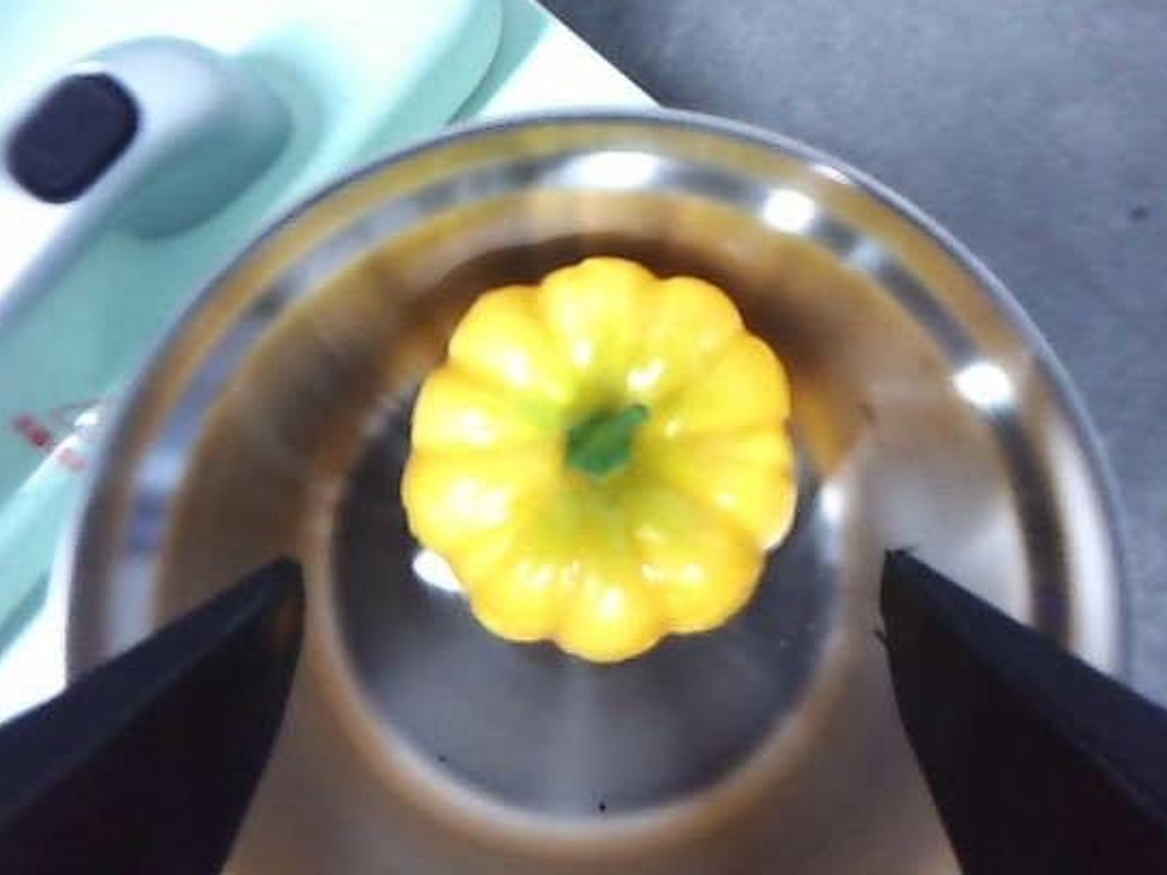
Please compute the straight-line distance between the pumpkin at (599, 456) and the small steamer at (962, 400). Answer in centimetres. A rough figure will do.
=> roughly 6 cm
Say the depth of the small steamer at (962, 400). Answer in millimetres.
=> roughly 151 mm
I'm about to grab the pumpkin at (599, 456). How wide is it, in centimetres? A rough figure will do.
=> roughly 7 cm
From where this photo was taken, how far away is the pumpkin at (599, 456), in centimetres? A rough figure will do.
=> roughly 17 cm
